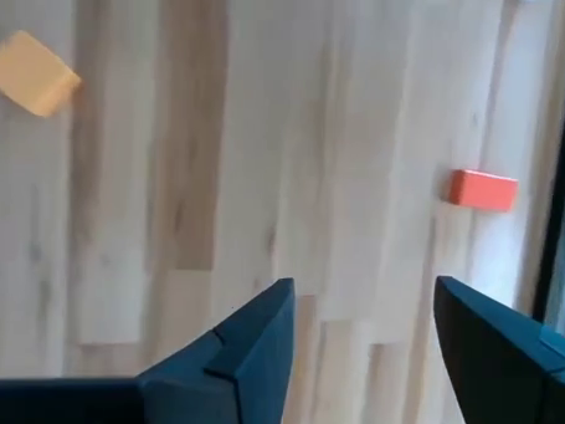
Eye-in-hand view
Which direction, right or left as seen in the image, should the orange block @ (x=484, y=192) be nudged to get it closer to the pale orange cube @ (x=22, y=69)?
Answer: left
If a level laser beam moves downward across the image from its top, which of the orange block @ (x=484, y=192) or the pale orange cube @ (x=22, y=69) does it cross first?
Answer: the pale orange cube
To line the orange block @ (x=484, y=192) up horizontally with the pale orange cube @ (x=22, y=69) in the image, which way should it slide, right or left?
Answer: left
